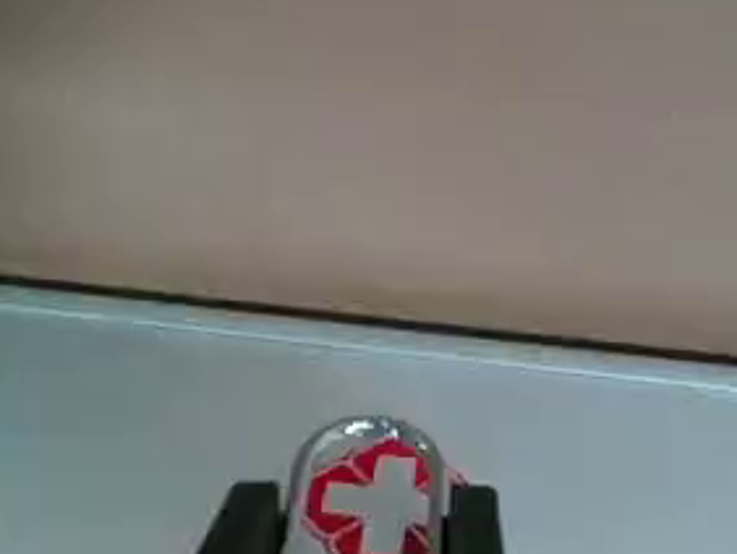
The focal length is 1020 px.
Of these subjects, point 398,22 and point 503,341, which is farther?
point 503,341

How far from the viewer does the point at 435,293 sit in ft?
0.724

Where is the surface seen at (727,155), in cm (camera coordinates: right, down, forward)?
(6.9, -2.3, 19.0)

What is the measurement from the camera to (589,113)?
0.624ft

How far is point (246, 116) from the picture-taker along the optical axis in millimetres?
202

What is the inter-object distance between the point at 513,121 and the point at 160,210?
0.078m

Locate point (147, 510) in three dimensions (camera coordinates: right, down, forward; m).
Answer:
(-0.038, 0.040, 0.179)

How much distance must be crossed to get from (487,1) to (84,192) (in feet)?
0.316

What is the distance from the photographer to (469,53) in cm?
18.7

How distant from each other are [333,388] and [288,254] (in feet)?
0.108

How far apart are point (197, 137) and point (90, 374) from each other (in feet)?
0.172

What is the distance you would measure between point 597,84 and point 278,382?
0.086 m

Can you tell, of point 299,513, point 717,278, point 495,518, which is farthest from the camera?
point 717,278

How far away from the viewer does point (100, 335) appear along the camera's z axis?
21.8 centimetres

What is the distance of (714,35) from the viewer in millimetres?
177

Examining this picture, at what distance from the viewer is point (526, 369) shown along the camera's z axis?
0.691 ft

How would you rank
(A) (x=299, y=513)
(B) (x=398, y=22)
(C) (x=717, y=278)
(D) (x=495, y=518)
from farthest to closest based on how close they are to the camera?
(C) (x=717, y=278)
(B) (x=398, y=22)
(A) (x=299, y=513)
(D) (x=495, y=518)

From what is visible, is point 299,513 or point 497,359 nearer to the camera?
point 299,513

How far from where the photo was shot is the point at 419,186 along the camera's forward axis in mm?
206

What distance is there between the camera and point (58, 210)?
224mm

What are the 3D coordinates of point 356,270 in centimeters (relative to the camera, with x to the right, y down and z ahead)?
(-0.2, -0.2, 22.0)

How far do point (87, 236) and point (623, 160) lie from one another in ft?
0.383

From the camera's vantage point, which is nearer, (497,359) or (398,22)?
(398,22)
